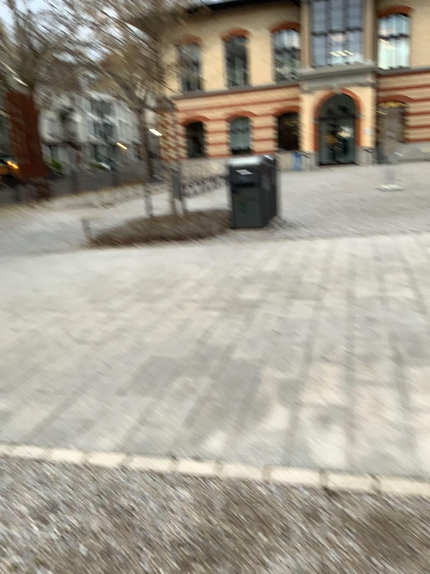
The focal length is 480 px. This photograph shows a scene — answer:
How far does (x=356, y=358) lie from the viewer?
3.37 m

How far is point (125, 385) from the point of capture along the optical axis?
3328mm

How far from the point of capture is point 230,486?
7.21 feet

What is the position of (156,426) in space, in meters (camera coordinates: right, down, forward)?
(-0.33, 0.84, 2.74)

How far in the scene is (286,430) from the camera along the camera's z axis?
2.57 metres

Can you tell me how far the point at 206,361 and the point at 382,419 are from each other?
144cm

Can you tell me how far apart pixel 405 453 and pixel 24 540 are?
175 centimetres

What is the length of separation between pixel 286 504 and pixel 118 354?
224 cm

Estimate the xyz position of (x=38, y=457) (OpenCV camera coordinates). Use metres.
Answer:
(-0.94, 0.94, 2.54)

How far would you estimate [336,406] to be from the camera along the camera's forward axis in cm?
276

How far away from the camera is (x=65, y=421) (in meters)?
2.90

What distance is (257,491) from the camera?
216 centimetres

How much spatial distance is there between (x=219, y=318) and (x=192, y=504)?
8.14ft

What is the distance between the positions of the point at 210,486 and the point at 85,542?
1.92 feet

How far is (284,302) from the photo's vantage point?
4629 millimetres

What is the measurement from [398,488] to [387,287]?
9.45 feet

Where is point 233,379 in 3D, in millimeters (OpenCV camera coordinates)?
(129, 672, 3256)

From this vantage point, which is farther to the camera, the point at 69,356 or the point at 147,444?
the point at 69,356

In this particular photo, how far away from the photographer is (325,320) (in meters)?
4.11
